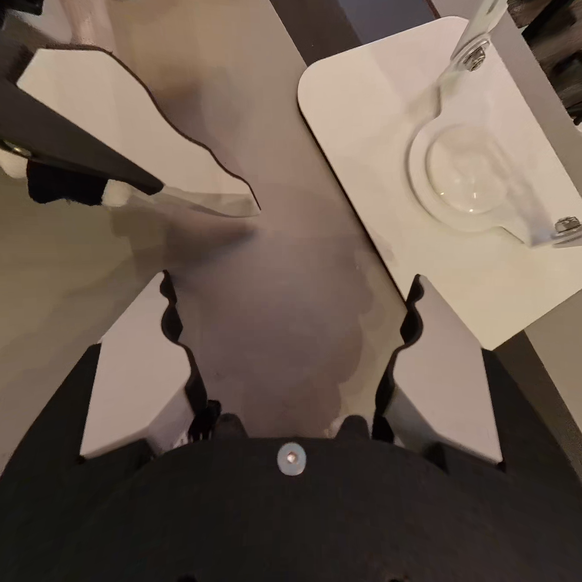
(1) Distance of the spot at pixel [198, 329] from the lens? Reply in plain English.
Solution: From the lens, the spot at pixel [198, 329] is about 5.6 inches away.
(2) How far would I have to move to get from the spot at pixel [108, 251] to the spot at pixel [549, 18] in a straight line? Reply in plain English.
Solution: The spot at pixel [108, 251] and the spot at pixel [549, 18] sit about 75.4 inches from each other.
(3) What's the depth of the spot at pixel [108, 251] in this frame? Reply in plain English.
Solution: The camera sees the spot at pixel [108, 251] at a depth of 5.5 inches.
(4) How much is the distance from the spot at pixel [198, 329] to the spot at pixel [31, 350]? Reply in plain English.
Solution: The vector from the spot at pixel [198, 329] to the spot at pixel [31, 350] has a length of 3.4 inches.
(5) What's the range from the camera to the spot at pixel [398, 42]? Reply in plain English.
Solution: The range from the camera to the spot at pixel [398, 42] is 7.0 inches.
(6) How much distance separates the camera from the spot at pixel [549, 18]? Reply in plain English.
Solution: The distance between the lens and the spot at pixel [549, 18] is 41.6 inches.
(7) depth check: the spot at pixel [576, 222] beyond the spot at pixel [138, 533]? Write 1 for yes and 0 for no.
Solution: 1
